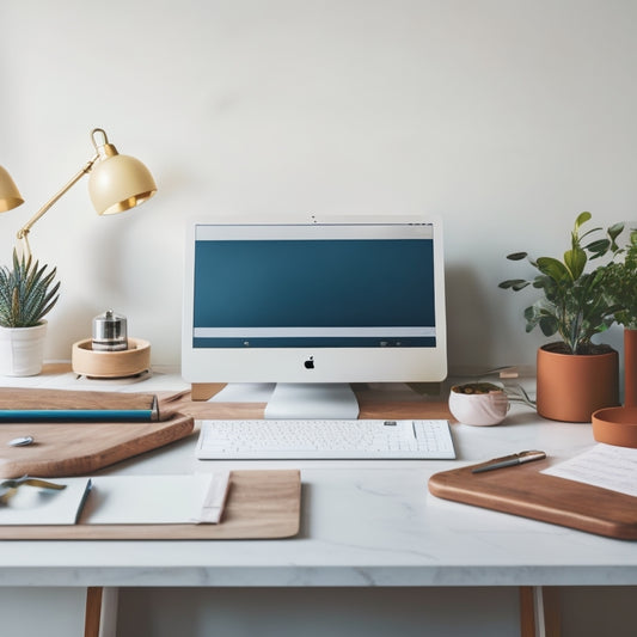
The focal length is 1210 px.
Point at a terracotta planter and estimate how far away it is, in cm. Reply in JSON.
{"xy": [576, 384], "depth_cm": 222.4}
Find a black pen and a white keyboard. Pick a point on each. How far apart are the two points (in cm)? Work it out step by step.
Black pen: pixel (510, 460), depth ≈ 195.5 cm
White keyboard: pixel (325, 441), depth ≈ 208.2 cm
Gap in the image plane ≈ 29.9 cm
Depth gap = 208.2 - 195.5 = 12.7 cm
Distance = √(gap in the image plane² + depth gap²) = √(29.9² + 12.7²) = 32.5 cm
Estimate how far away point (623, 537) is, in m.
1.725
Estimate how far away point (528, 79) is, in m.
2.539
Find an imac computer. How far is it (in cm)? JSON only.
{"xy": [313, 306], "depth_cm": 234.2}
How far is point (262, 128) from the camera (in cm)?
257.7
